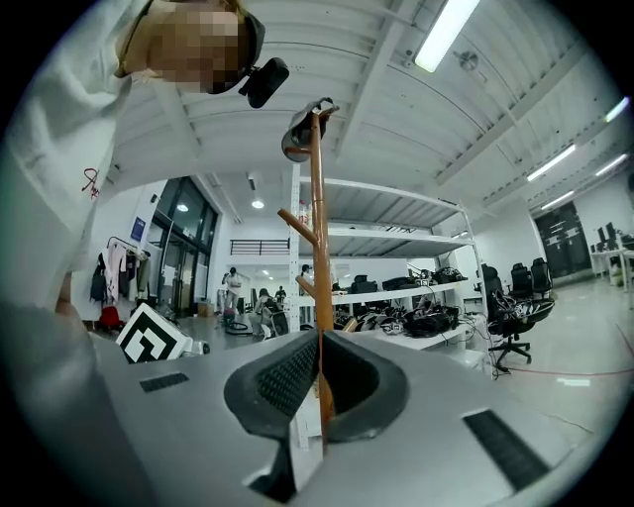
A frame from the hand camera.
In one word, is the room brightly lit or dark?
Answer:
Bright
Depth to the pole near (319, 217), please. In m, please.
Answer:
0.29 meters.
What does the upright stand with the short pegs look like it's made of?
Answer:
Brown polished wood
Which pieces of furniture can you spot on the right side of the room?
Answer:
Black office chairs and white tables
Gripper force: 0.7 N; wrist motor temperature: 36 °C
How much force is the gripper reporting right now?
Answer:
0.7 N
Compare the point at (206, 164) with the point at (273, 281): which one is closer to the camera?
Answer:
The point at (206, 164).
